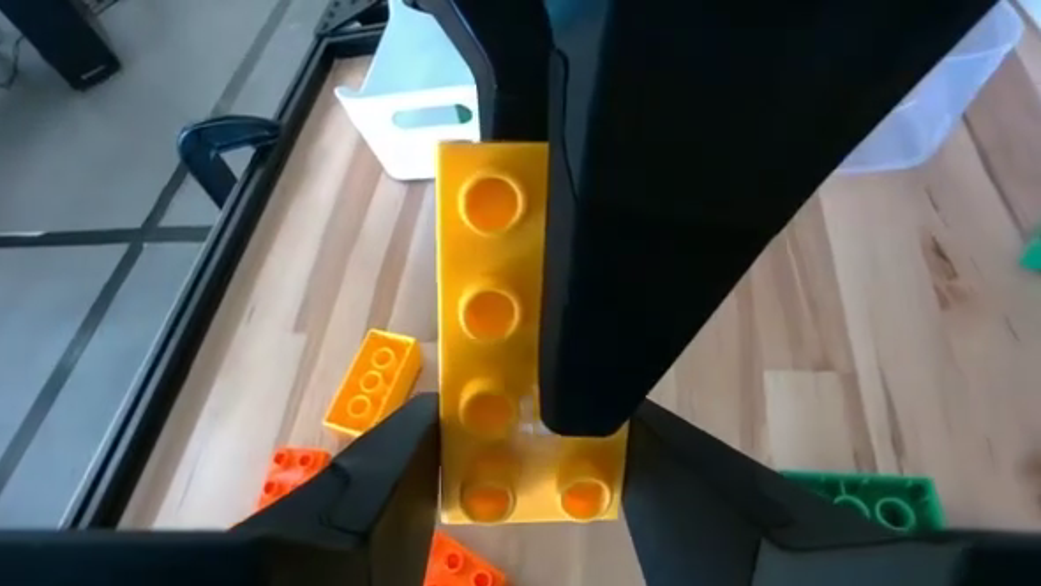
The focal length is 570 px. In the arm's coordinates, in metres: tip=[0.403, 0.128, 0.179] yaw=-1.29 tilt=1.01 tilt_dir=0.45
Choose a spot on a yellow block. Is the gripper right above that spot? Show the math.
Yellow block: at (524, 475)
Going straight down, the gripper lands at: (533, 422)
Offset right in the picture ≈ -0.001 m
Offset up in the picture ≈ -0.012 m
Picture right, in the arm's axes = (cos(yaw), sin(yaw)) = (cos(-1.29), sin(-1.29)) = (0.277, -0.961)
Picture up, in the arm's axes = (-sin(yaw), cos(yaw)) = (0.961, 0.277)
Move = offset right * picture right + offset up * picture up = -0.001 * (0.277, -0.961) + (-0.012) * (0.961, 0.277) = (-0.012, -0.002) m
Target = tip + move = (0.403, 0.128) + (-0.012, -0.002) = (0.391, 0.126) m
Distance to move = sqrt((-0.012)^2 + (-0.002)^2) = 0.012 m
Lined up (within 0.02 m)? 0.012 < 0.02, so yes
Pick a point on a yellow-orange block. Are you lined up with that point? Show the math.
Yellow-orange block: at (380, 378)
Going straight down, the gripper lands at: (533, 422)
Offset right in the picture ≈ -0.113 m
Offset up in the picture ≈ 0.120 m
Picture right, in the arm's axes = (cos(yaw), sin(yaw)) = (cos(-1.29), sin(-1.29)) = (0.277, -0.961)
Picture up, in the arm's axes = (-sin(yaw), cos(yaw)) = (0.961, 0.277)
Move = offset right * picture right + offset up * picture up = -0.113 * (0.277, -0.961) + 0.120 * (0.961, 0.277) = (0.084, 0.142) m
Target = tip + move = (0.403, 0.128) + (0.084, 0.142) = (0.487, 0.270) m
Distance to move = sqrt(0.084^2 + 0.142^2) = 0.165 m
Lined up (within 0.02 m)? 0.165 >= 0.02, so no
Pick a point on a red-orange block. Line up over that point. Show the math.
Red-orange block: at (466, 583)
Going straight down, the gripper lands at: (533, 422)
Offset right in the picture ≈ -0.062 m
Offset up in the picture ≈ 0.009 m (as if seen from straight overhead; perspective puts the point's pixel below the landing spot)
Picture right, in the arm's axes = (cos(yaw), sin(yaw)) = (cos(-1.29), sin(-1.29)) = (0.277, -0.961)
Picture up, in the arm's axes = (-sin(yaw), cos(yaw)) = (0.961, 0.277)
Move = offset right * picture right + offset up * picture up = -0.062 * (0.277, -0.961) + 0.009 * (0.961, 0.277) = (-0.009, 0.062) m
Target = tip + move = (0.403, 0.128) + (-0.009, 0.062) = (0.394, 0.190) m
Distance to move = sqrt((-0.009)^2 + 0.062^2) = 0.063 m
Lined up already (within 0.02 m)? 0.063 >= 0.02, so no
